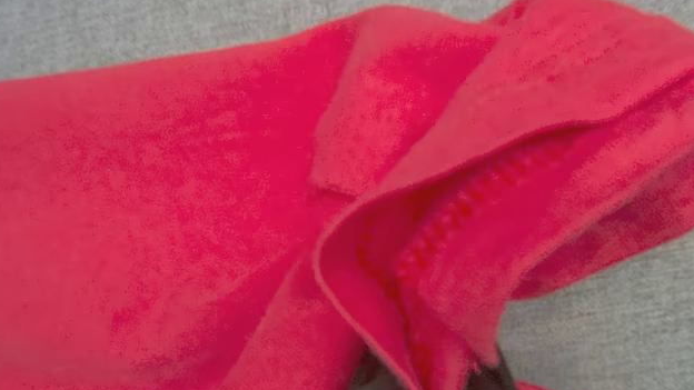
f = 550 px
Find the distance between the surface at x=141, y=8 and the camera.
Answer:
approx. 15.4 centimeters
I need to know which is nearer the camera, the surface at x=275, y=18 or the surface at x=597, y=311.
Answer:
the surface at x=597, y=311
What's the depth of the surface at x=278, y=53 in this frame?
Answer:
approx. 13.4 centimeters
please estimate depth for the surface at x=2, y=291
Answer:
approx. 13.8 centimeters
